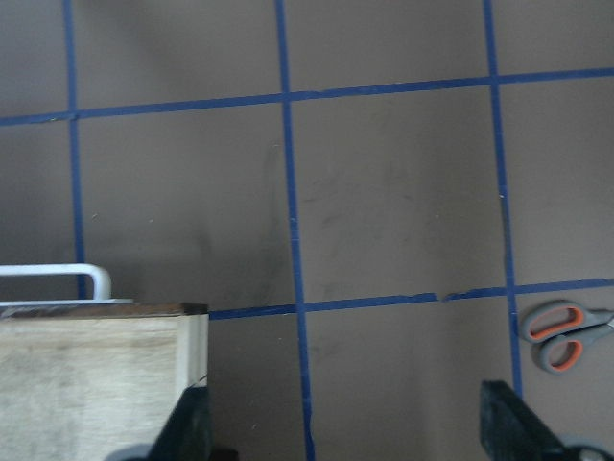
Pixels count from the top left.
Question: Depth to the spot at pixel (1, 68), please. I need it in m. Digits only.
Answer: 0.503

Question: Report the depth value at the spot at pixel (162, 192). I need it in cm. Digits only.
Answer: 50.2

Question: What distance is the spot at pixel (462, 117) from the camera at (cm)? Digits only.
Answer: 50.4

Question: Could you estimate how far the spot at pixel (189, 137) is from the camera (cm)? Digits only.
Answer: 50.3

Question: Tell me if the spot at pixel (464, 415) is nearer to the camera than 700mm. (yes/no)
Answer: Yes

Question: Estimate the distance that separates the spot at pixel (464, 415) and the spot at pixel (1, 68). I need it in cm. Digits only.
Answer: 65.6

